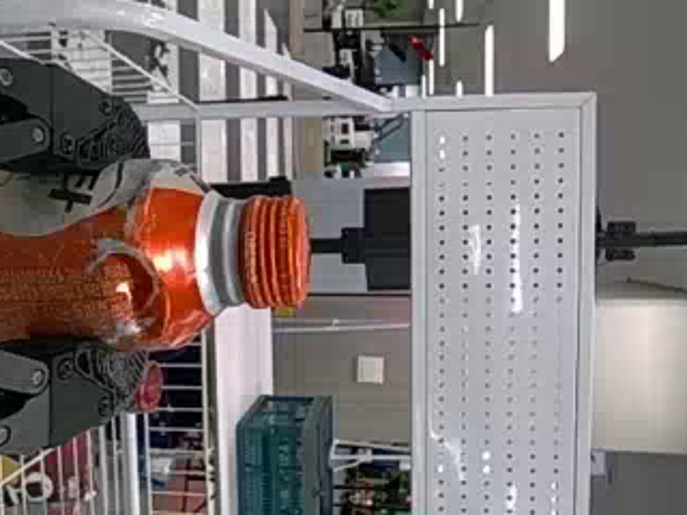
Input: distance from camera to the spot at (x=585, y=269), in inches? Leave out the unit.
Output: 20.2
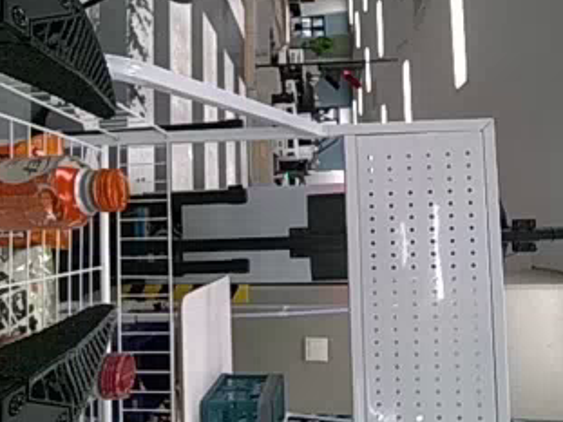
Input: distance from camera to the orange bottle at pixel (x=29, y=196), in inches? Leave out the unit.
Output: 12.2
